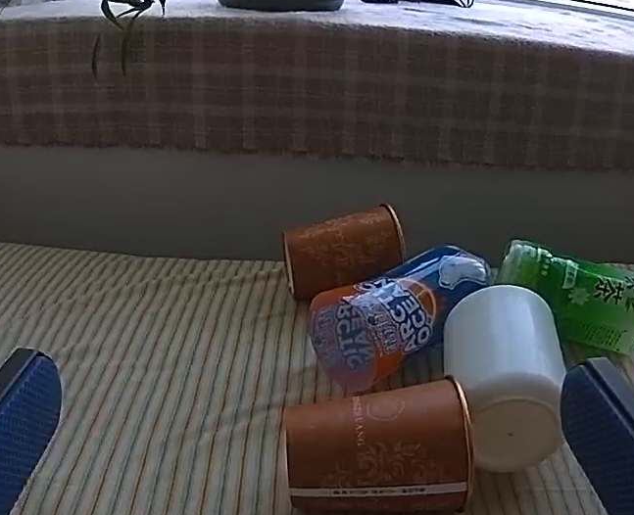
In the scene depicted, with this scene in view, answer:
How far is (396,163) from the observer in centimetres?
58.8

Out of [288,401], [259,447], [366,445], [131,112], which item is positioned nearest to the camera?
[366,445]

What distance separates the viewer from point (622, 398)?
9.0 cm

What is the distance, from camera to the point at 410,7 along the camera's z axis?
2.436 ft

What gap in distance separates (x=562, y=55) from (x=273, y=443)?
45.7cm

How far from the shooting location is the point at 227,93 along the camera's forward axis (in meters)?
0.55

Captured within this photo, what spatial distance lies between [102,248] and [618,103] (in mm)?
569

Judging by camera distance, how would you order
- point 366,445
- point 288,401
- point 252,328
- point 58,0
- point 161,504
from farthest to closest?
point 58,0
point 252,328
point 288,401
point 161,504
point 366,445

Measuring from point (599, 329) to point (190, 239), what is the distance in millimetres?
402

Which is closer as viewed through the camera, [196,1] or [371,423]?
[371,423]

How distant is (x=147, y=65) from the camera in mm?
535

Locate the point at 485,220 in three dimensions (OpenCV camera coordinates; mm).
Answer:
(177, -36, 618)

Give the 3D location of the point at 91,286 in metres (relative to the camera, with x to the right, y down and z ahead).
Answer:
(-0.179, 0.026, 0.460)

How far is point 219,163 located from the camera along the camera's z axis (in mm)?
582

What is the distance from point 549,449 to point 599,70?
1.374 ft

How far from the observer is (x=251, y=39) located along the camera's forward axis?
0.53 meters

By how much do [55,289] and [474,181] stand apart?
0.41m

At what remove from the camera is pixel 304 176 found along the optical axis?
1.940 feet

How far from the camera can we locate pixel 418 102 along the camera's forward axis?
0.56 metres

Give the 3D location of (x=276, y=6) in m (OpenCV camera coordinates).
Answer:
(-0.042, -0.260, 0.590)

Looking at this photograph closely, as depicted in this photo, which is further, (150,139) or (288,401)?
(150,139)

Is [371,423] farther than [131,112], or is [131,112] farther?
[131,112]

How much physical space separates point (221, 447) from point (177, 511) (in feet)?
0.17
